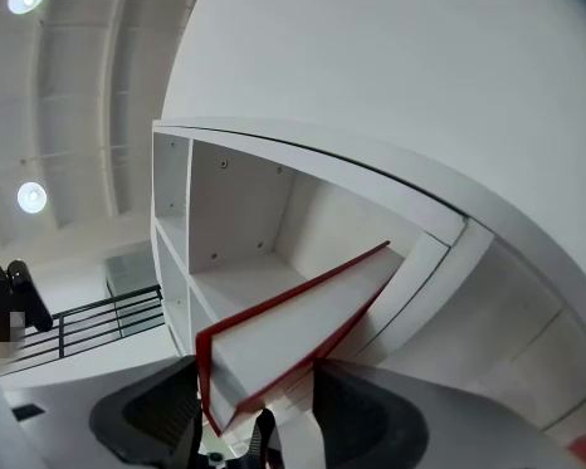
Query: Please report the distance between the lens and point (370, 313). Tell me briefly.
Result: Roughly 11.5 cm.
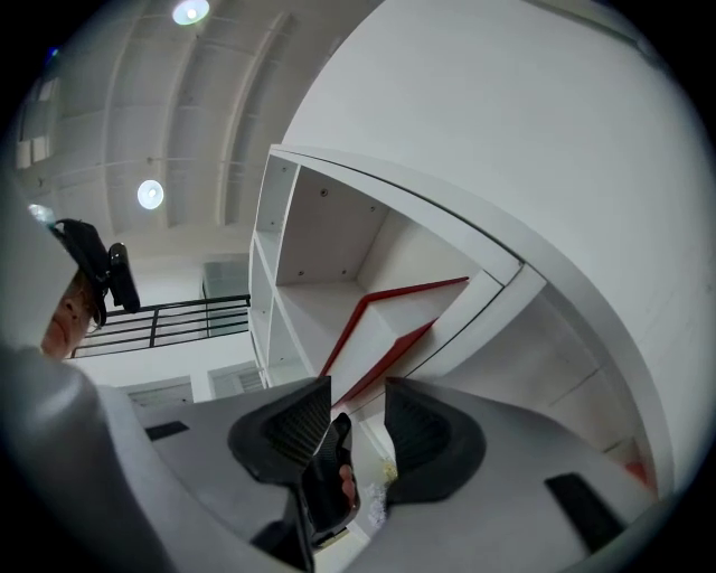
Query: Please report the distance between the lens and point (500, 221). Tell me briefly.
Result: Roughly 7.3 cm.
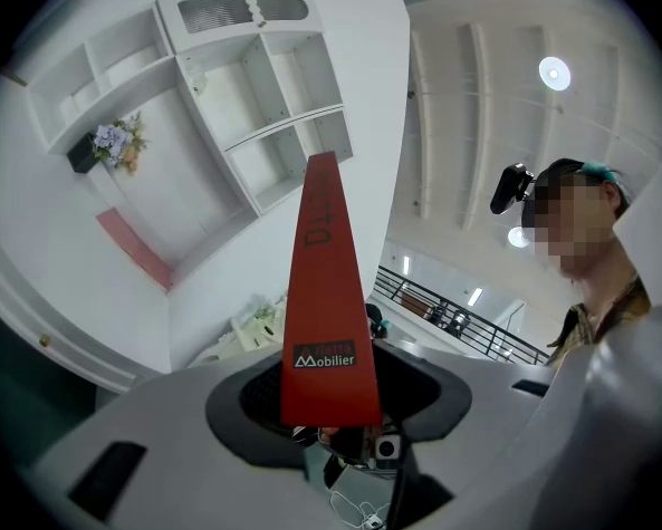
Query: Please report the distance between the lens and point (242, 382). Tell me briefly.
Result: Roughly 6.0 cm.
